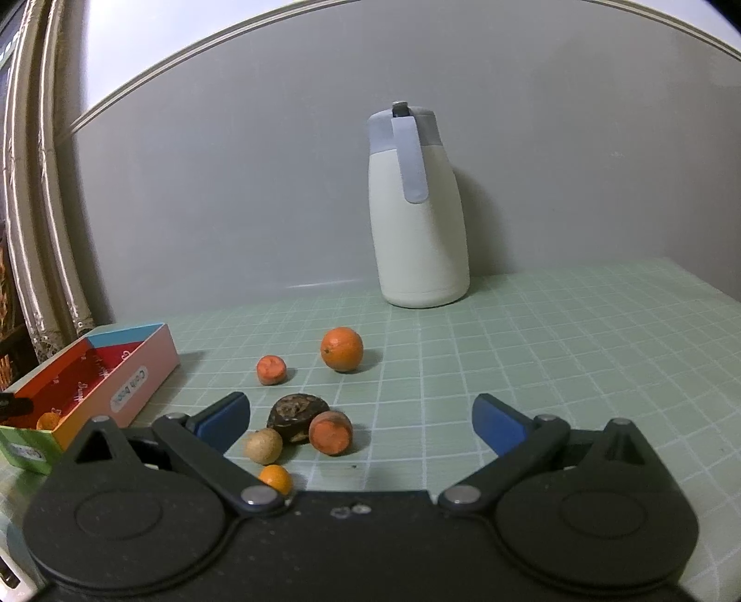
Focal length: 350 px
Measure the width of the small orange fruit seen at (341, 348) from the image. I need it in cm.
I'd put it at 4.1 cm.

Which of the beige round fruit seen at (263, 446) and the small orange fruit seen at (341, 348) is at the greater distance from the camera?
Looks like the small orange fruit.

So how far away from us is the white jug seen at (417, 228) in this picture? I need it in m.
Depth: 0.414 m.

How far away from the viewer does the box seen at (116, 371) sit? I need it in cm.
28.0 cm.

